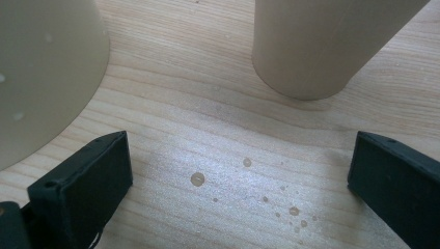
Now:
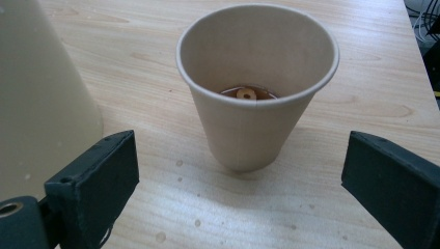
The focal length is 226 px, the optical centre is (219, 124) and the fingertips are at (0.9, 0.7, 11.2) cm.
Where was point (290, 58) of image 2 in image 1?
out of view
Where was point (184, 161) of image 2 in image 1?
[222, 85]
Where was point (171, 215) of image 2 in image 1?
[211, 151]
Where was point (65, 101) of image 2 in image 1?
out of view
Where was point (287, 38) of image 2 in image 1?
out of view
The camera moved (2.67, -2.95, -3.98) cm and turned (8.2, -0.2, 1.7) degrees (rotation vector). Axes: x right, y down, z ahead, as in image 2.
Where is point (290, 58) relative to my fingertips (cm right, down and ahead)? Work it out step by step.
Match in image 1: out of view, so can't triangulate
Estimated depth ≈ 13.8 cm
Right of the camera = (x - centre x) · depth / focal length = (290 - 219) · 13.8 / 226 = 4.3 cm
Down from the camera = (y - centre y) · depth / focal length = (58 - 124) · 13.8 / 226 = -4.0 cm
Offset = (right, down, depth) - fingertips = (4.3, -4.0, 13.8) - (0.9, 0.7, 11.2) = (3.4, -4.7, 2.6) cm
Between the fingers? no
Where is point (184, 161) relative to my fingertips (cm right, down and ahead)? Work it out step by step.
Match in image 1: (222, 85)
Lens distortion: small
Corrected for the turn = (222, 85) rotated by (-8.2, 0.2, -1.7) degrees = (222, 118)
Disparity in y = 118 - 161 = -43 px
Pixels from centre = 118 - 124 = -6 px
Depth = (focal length · move down - pixels from centre · move ahead) / disparity = (226 · (-2.95) - (-6) · (-3.98)) / (-43) = (-666.7 - 23.88) / (-43) = -690.58 / (-43) = 16.1 cm
Right of the camera = (x - centre x) · depth / focal length = (184 - 219) · 16.1 / 226 = -2.5 cm
Down from the camera = (y - centre y) · depth / focal length = (161 - 124) · 16.1 / 226 = 2.6 cm
Offset = (right, down, depth) - fingertips = (-2.5, 2.6, 16.1) - (0.9, 0.7, 11.2) = (-3.4, 1.9, 4.9) cm
Between the fingers? no
